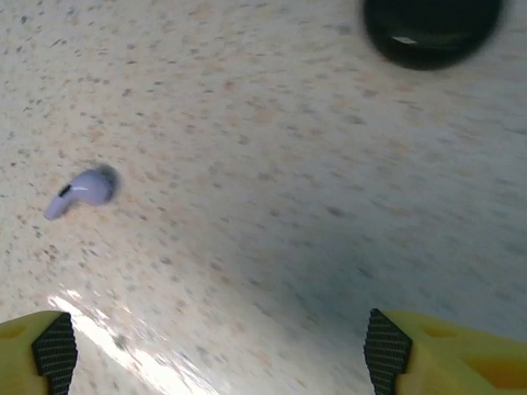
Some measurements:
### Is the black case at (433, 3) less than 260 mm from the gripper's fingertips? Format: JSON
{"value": true}

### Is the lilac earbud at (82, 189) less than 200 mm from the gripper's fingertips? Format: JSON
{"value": true}

